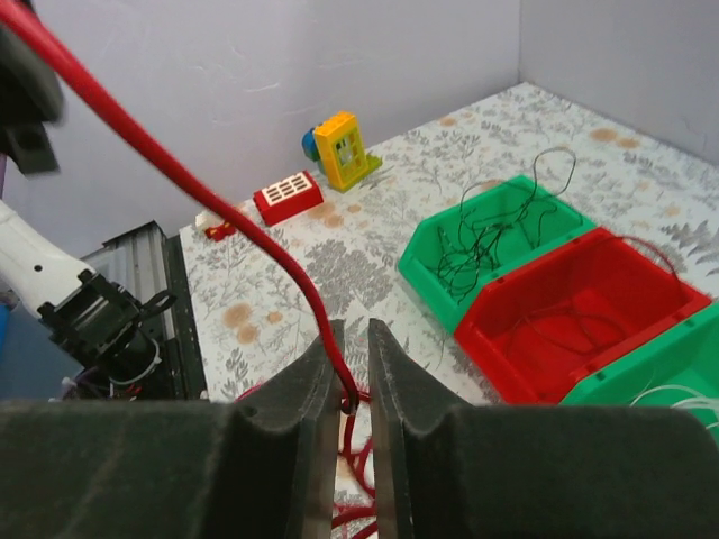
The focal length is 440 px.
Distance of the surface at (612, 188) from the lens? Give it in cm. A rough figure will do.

59 cm

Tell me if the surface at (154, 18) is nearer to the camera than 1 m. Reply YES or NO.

YES

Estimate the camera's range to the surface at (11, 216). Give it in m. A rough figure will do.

0.42 m

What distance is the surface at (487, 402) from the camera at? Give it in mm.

421 mm

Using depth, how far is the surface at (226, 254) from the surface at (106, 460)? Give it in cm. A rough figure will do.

67 cm

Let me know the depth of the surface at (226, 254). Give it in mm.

671 mm

